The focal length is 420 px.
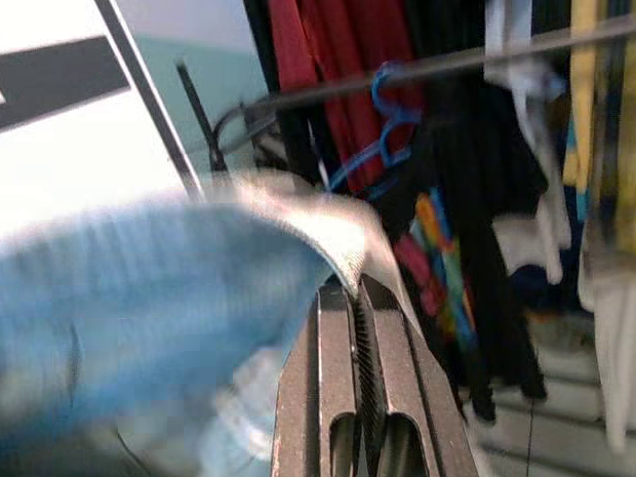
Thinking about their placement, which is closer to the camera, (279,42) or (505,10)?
(505,10)

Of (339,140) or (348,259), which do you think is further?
(339,140)

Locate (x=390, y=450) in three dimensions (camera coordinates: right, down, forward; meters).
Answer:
(0.012, 0.036, 0.070)

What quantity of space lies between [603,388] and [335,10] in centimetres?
72.4

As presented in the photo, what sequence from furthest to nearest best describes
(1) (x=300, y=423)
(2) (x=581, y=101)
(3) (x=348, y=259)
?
(2) (x=581, y=101) → (3) (x=348, y=259) → (1) (x=300, y=423)

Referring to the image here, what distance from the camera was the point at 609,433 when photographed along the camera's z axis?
0.705 meters

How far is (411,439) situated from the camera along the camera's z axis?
6.9 centimetres

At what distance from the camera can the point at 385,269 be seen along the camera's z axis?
0.109 meters

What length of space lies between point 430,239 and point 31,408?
53.2cm

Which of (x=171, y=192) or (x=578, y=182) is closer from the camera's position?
(x=171, y=192)

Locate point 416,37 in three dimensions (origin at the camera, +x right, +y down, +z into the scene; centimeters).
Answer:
(14.1, -28.6, 58.1)

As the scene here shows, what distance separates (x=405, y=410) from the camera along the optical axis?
6.9 centimetres

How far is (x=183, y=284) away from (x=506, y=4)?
1.699 ft

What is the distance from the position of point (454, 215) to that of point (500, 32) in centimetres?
24.4

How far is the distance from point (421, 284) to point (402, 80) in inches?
12.14

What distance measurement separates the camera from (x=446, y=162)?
58.0 cm

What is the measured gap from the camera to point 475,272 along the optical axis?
2.073 ft

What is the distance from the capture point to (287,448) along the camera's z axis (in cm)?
6.5

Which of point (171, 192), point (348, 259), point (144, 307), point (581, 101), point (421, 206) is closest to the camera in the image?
point (348, 259)

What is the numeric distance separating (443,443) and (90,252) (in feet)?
0.410

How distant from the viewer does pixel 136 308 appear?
0.156 m

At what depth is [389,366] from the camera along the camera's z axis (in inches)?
2.91

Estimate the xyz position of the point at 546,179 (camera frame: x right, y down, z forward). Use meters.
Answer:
(0.329, -0.086, 0.594)
